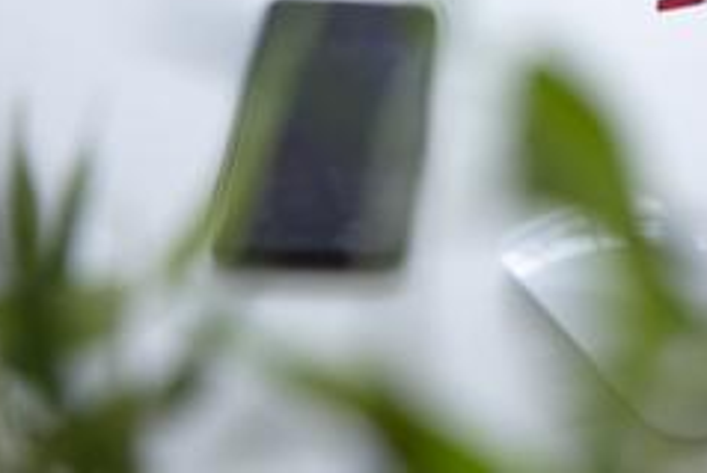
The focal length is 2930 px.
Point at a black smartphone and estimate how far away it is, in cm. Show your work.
Position in the image: (328, 138)
Opposite edges: (283, 266), (372, 4)
Span in the image = sqrt((372 - 283)^2 + (266 - 4)^2) = 277 px
Real span ≈ 10.2 cm
Distance = focal length * real span / span in the image = 2930 * 10.2 / 277 = 107.9 cm
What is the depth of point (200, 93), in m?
1.11
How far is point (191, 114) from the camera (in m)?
1.10
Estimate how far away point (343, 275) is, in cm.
104.0
